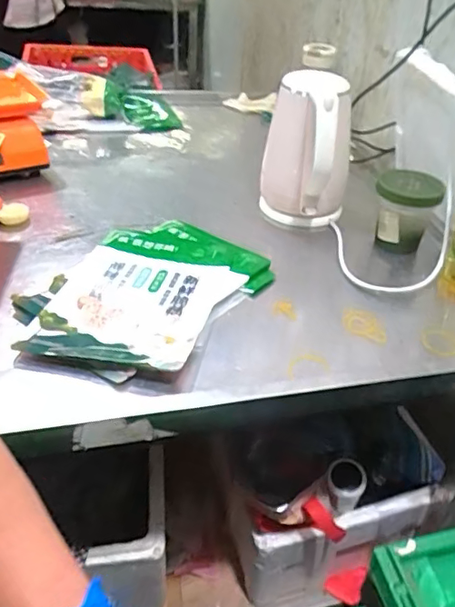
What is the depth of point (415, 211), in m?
0.831
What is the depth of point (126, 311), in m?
0.700
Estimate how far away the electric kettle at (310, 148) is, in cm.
89.1
